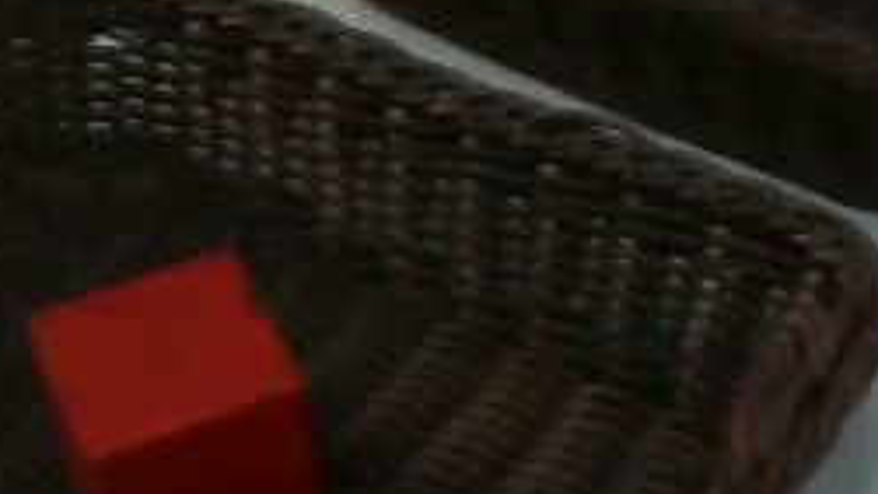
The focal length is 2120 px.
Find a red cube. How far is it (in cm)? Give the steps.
Location: (180, 397)
Opposite edges: (71, 458), (303, 381)
Span in pixels = sqrt((303 - 71)^2 + (458 - 381)^2) = 244 px
True span: about 5.3 cm
Depth = focal length * true span / span in pixels = 2120 * 5.3 / 244 = 46.0 cm
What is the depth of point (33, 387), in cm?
54.2
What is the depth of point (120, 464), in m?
0.461
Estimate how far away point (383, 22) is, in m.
0.658
